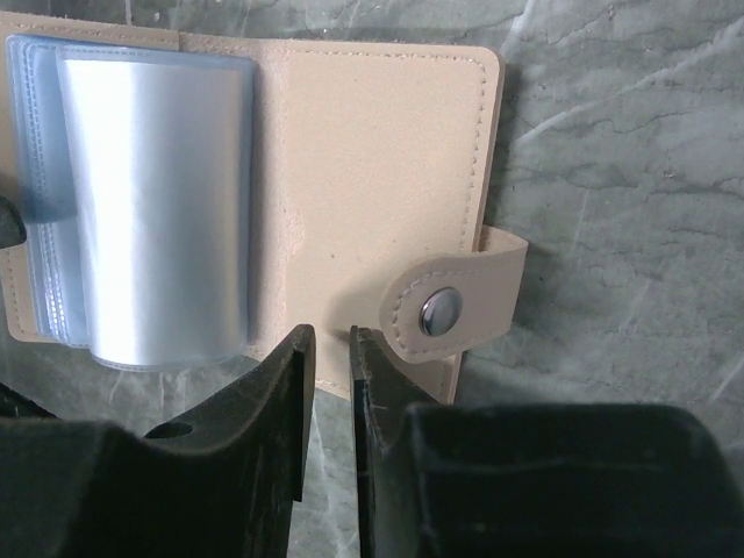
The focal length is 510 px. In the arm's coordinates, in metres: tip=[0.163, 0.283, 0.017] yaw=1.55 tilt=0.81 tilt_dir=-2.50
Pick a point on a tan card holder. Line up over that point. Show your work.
Tan card holder: at (374, 111)
Going straight down, the gripper lands at: (345, 332)
Gap right in the picture ≈ 0.011 m
Gap up in the picture ≈ 0.064 m
Picture right, in the arm's axes = (cos(yaw), sin(yaw)) = (cos(1.55), sin(1.55)) = (0.021, 1.000)
Picture up, in the arm's axes = (-sin(yaw), cos(yaw)) = (-1.000, 0.021)
Move = gap right × picture right + gap up × picture up = 0.011 × (0.021, 1.000) + 0.064 × (-1.000, 0.021) = (-0.064, 0.012) m
Target = tip + move = (0.163, 0.283) + (-0.064, 0.012) = (0.099, 0.295) m
Length of the move = √((-0.064)² + 0.012²) = 0.065 m
Lined up already (within 0.02 m)? 0.065 ≥ 0.02, so no
